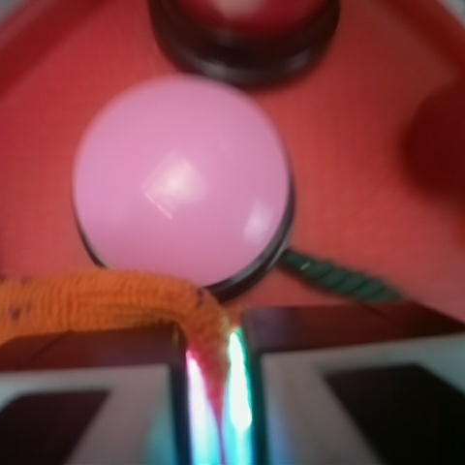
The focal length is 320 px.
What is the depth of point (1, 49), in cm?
13.1
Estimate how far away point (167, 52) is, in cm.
13.7
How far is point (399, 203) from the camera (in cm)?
13.9
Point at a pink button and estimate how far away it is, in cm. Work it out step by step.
Pixel: (181, 181)
Edges: (76, 156), (288, 199)
Size in pixels = √((288 − 76)² + (199 − 156)²) = 216 px
Physical size ≈ 6.9 cm
Depth = focal length × physical size / size in pixels = 320 × 6.9 / 216 = 10.2 cm
